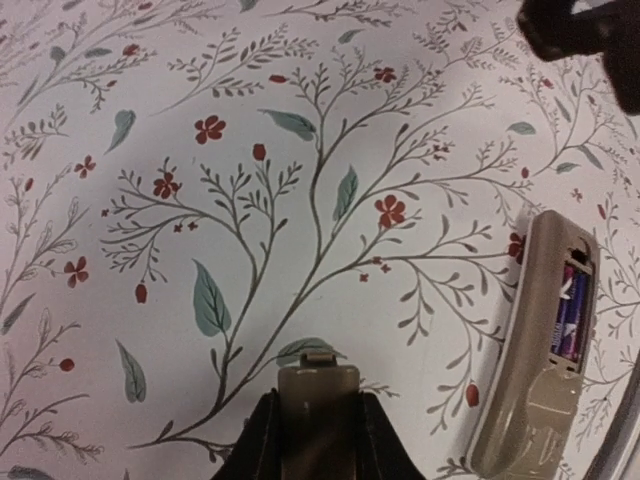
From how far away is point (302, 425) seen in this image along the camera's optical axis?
86 mm

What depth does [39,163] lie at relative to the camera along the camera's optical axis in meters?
0.14

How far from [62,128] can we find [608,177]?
1.174ft

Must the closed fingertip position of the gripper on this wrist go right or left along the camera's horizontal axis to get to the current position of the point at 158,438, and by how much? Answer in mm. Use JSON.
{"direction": "left", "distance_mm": 64}

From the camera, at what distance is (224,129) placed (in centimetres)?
15.8

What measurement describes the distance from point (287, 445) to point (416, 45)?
0.23 m

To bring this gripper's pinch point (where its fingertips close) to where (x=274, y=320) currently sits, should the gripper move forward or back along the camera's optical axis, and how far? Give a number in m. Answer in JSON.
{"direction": "forward", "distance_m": 0.038}

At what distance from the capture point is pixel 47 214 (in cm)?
13.4

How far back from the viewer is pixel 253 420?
76mm

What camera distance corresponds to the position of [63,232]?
5.20 inches

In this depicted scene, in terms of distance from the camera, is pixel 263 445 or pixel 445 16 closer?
pixel 263 445

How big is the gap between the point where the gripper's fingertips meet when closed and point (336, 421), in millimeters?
8

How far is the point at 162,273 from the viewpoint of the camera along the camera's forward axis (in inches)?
5.21

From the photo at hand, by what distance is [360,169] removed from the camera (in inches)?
6.23

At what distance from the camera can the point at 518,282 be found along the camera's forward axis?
14.8 cm

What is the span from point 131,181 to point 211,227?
0.05 m

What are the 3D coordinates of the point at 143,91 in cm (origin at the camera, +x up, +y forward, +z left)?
(8.0, 16.2, 9.7)

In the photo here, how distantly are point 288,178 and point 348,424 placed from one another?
105 mm

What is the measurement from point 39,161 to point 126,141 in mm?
57

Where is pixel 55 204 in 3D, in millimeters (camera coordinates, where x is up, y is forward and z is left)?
(15, 136, 131)

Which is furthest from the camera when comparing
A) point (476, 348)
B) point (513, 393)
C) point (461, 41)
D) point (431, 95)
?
point (461, 41)

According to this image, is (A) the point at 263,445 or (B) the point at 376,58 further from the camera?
(B) the point at 376,58

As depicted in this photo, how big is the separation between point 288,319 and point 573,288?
13.3 cm

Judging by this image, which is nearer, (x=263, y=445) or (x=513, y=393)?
(x=263, y=445)

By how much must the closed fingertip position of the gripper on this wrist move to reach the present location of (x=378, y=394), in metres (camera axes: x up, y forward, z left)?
(-0.012, 0.032, -0.024)

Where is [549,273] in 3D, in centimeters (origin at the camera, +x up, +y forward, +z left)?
(-1.7, 13.1, -10.6)

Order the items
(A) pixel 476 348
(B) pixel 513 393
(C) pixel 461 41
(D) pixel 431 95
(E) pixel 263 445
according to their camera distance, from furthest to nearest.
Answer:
1. (C) pixel 461 41
2. (D) pixel 431 95
3. (A) pixel 476 348
4. (B) pixel 513 393
5. (E) pixel 263 445
